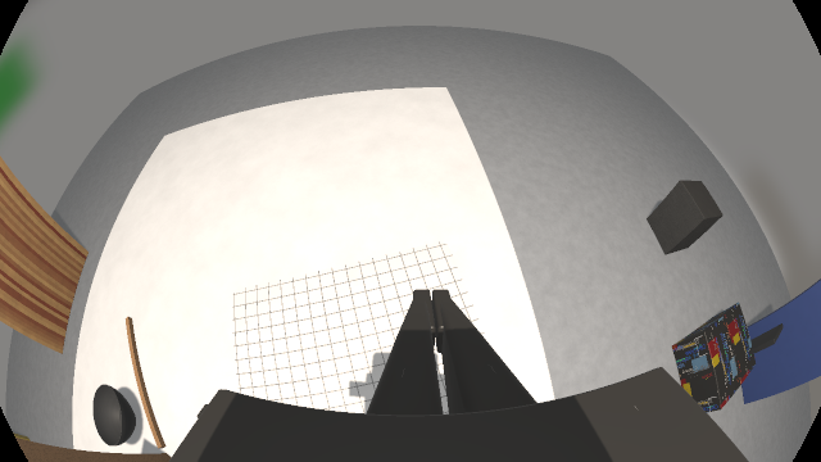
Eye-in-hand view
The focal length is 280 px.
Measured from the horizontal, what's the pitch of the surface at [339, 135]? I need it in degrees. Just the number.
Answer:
0
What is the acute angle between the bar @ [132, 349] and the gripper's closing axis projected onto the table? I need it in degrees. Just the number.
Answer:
52
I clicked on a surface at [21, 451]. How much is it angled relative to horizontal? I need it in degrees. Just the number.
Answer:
90
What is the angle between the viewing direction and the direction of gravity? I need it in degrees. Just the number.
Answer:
34
